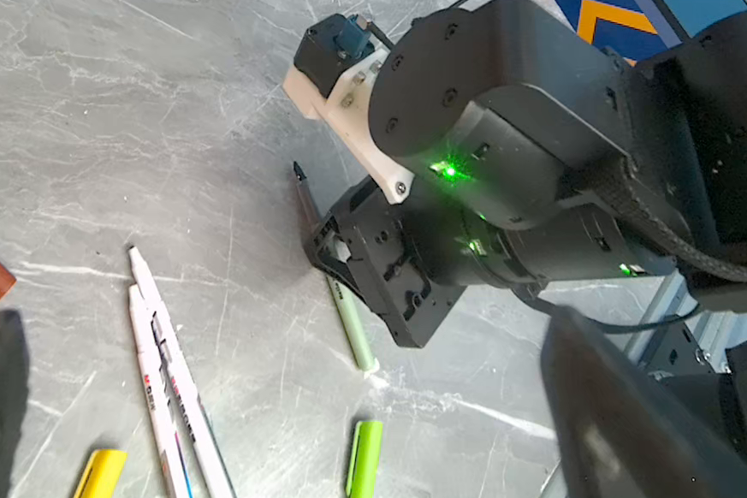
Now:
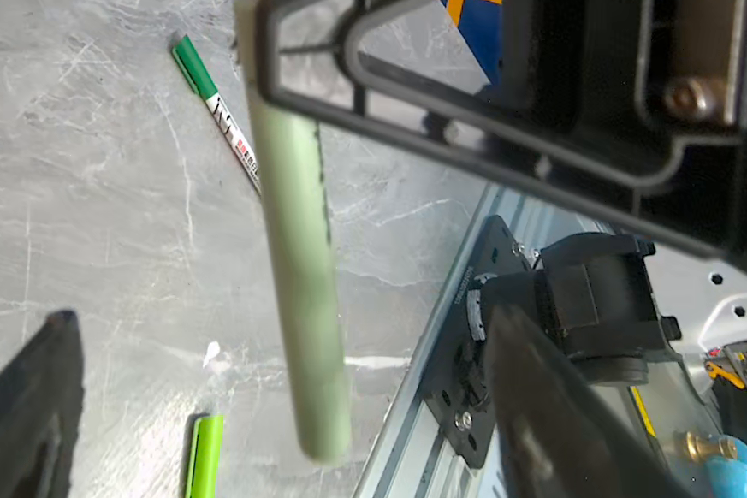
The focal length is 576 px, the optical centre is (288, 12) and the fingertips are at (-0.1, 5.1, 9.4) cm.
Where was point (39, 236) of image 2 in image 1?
[238, 230]
